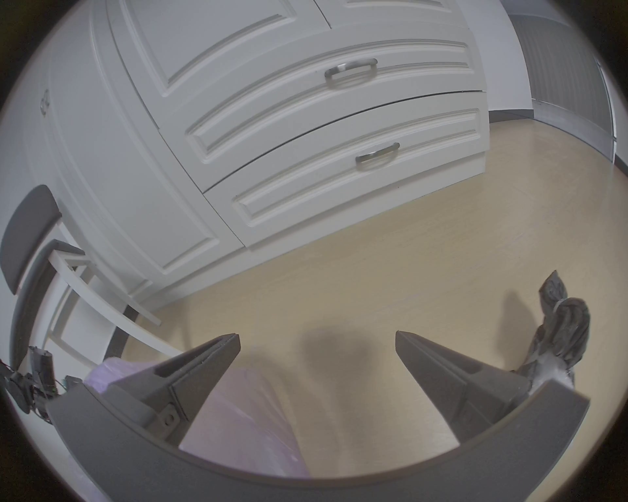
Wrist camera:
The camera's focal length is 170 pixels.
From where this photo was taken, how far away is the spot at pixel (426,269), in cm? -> roughly 28.2 centimeters
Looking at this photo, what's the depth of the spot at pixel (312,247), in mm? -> roughly 469 millimeters
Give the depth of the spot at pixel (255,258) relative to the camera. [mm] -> roughly 496 millimeters
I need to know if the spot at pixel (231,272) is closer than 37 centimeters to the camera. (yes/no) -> no
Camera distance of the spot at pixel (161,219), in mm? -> roughly 358 millimeters
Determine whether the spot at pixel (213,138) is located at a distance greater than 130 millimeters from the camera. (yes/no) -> yes
